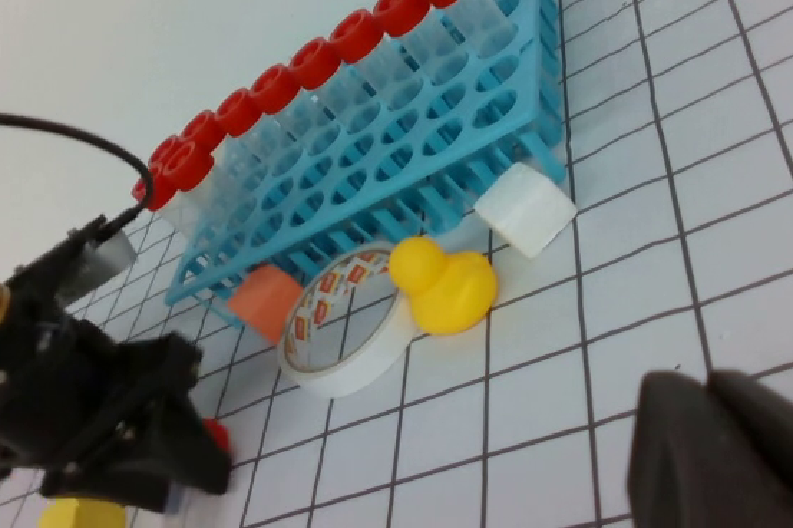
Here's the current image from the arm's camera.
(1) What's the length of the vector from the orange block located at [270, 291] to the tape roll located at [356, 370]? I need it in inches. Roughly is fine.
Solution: 3
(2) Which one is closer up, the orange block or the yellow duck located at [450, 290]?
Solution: yellow duck
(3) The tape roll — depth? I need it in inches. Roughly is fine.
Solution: 16
